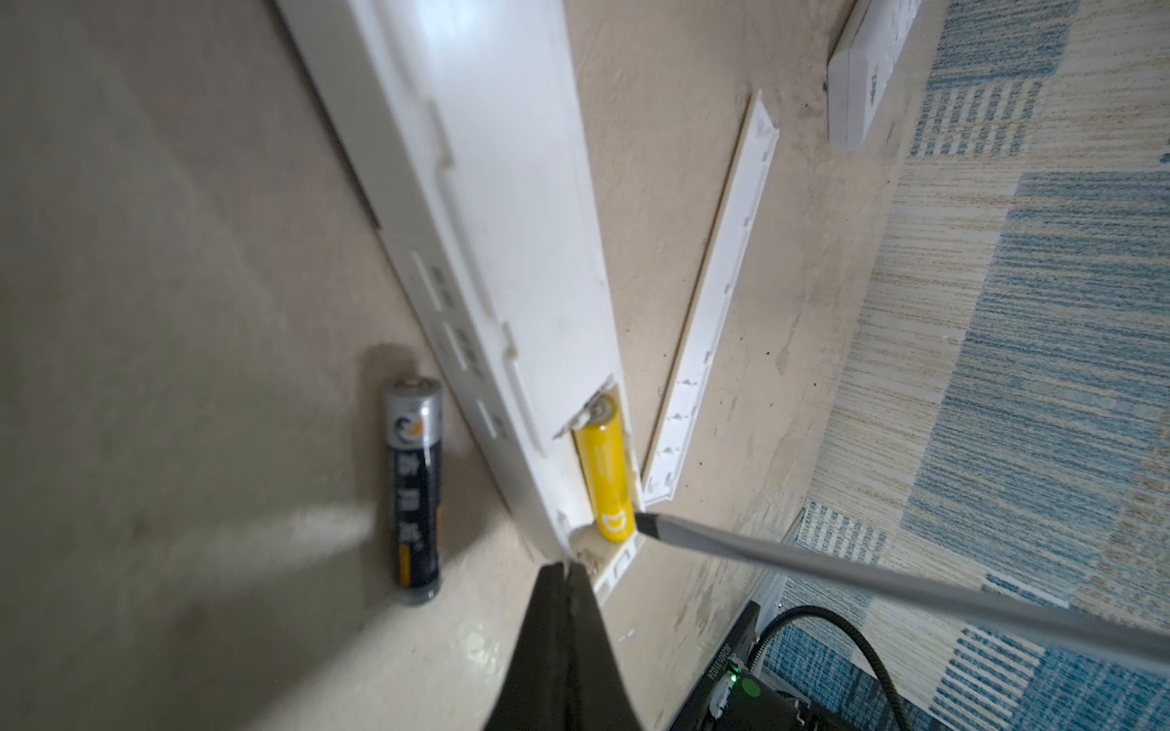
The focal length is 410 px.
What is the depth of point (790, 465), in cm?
40.7
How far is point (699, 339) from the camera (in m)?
0.161
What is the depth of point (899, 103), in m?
0.362
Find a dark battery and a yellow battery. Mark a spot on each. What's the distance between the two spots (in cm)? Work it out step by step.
Dark battery: pixel (412, 399), depth ~ 6.9 cm
Yellow battery: pixel (599, 437), depth ~ 8.6 cm
Gap across the image ~ 3.4 cm
Depth gap = 8.6 - 6.9 = 1.7 cm
Distance = sqrt(gap across the image**2 + depth gap**2) = sqrt(3.4**2 + 1.7**2) = 3.8 cm
